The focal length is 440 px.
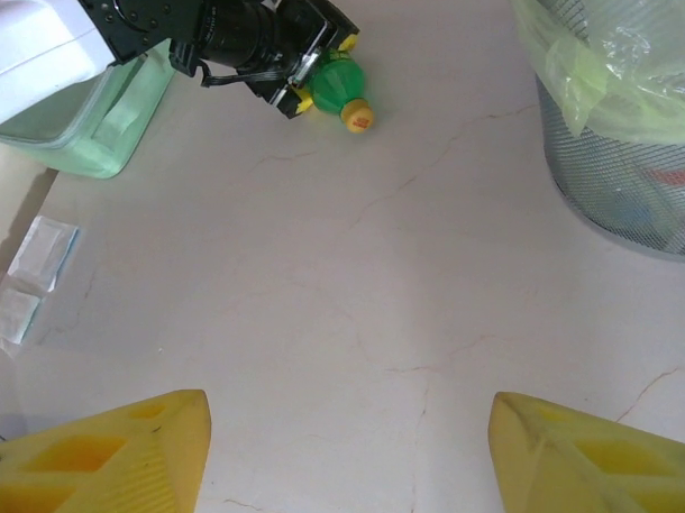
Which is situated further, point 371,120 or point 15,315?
point 15,315

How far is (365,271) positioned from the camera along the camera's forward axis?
16.35 inches

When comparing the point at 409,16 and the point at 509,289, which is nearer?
the point at 509,289

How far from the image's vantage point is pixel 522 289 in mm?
352

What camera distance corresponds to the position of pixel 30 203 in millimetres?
721

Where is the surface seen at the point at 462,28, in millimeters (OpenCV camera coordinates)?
(128, -244, 469)

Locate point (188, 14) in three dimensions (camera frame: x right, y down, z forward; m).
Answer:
(-0.113, -0.177, 0.319)

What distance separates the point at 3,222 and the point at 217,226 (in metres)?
0.441

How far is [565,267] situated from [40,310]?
643 mm

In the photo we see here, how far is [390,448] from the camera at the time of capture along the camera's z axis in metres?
0.352

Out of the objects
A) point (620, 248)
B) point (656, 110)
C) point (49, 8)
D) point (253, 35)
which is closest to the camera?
point (656, 110)

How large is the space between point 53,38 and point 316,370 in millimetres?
314

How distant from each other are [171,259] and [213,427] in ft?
0.679

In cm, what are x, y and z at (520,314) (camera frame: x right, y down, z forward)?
(14.0, 4.6, 34.6)

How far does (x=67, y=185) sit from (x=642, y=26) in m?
0.750

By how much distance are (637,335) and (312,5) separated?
389mm

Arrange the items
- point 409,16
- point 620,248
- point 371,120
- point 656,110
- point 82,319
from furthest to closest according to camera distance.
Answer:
point 82,319 → point 409,16 → point 371,120 → point 620,248 → point 656,110

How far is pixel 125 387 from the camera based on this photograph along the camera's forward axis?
0.489 meters

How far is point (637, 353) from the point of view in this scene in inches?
12.03

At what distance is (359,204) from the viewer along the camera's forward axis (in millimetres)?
443

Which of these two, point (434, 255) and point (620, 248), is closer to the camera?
point (620, 248)

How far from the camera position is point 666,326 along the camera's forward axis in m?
0.304

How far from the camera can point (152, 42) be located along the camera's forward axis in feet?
1.023
